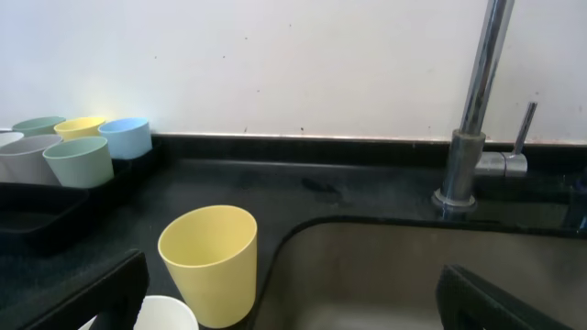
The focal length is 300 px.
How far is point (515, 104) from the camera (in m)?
0.434
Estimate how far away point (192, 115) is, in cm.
53.1
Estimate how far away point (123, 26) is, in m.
0.477
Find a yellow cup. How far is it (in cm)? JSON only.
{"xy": [206, 244], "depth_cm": 27.6}
